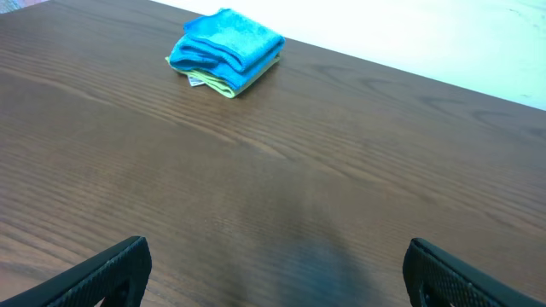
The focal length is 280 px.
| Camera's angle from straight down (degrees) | 46 |
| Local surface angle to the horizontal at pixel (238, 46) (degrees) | 14 |
